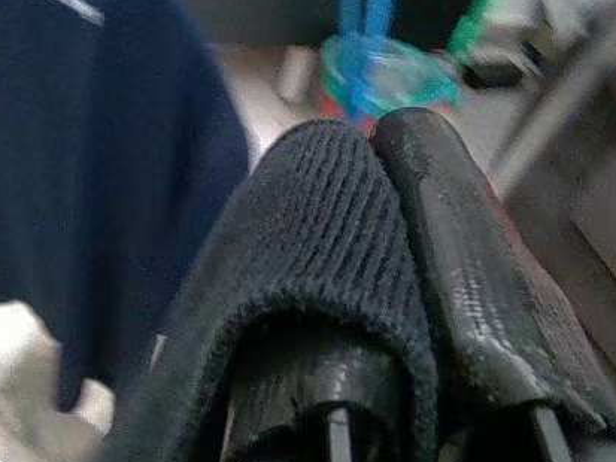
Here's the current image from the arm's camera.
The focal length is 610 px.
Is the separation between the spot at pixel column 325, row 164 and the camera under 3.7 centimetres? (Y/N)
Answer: N.
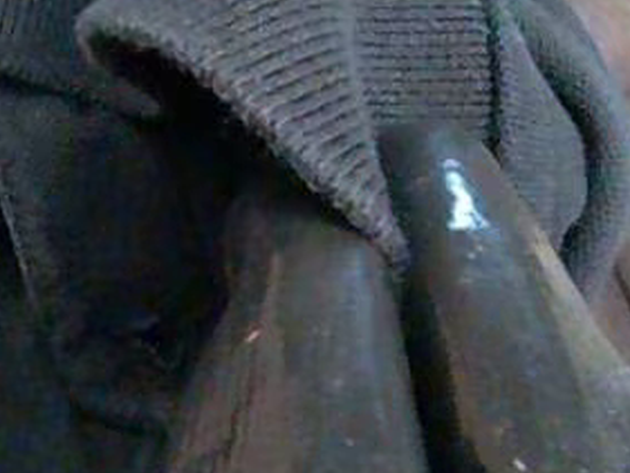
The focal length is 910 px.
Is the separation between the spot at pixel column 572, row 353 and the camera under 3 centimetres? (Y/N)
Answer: N.
